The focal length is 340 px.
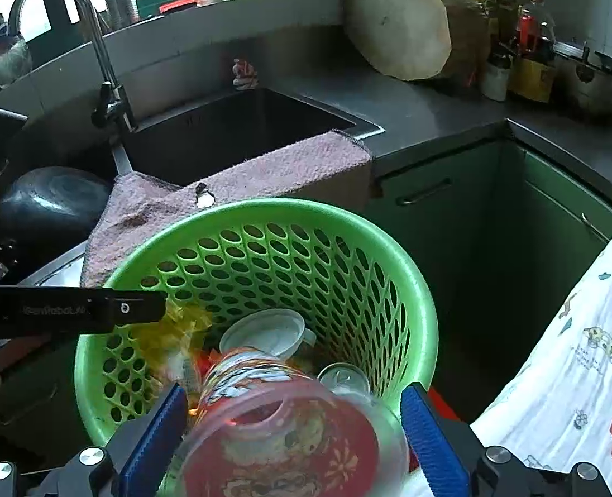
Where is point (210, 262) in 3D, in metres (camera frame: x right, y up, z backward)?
(-0.098, -0.013, -0.343)

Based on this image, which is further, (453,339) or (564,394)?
(453,339)

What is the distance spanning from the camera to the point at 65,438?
0.360m

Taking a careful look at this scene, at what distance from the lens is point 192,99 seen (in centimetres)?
72.3

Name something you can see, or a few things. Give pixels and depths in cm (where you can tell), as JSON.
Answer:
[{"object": "red noodle cup", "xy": [287, 471]}, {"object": "green perforated basket", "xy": [382, 259], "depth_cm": 27.5}]

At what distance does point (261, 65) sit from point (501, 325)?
89.6 centimetres

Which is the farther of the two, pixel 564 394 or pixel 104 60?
pixel 104 60

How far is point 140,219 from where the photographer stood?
1.210 ft

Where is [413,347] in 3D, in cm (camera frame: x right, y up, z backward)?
(7.1, -6.2, -21.0)

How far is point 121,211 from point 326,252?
0.897 feet

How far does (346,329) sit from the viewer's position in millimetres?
364

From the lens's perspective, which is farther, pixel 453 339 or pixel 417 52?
pixel 453 339

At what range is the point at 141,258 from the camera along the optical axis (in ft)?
0.957

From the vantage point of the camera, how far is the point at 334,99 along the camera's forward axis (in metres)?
0.621

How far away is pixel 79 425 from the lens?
0.364m

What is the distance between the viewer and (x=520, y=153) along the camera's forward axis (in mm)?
573

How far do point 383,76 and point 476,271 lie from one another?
53.0cm

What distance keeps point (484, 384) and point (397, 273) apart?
0.855m
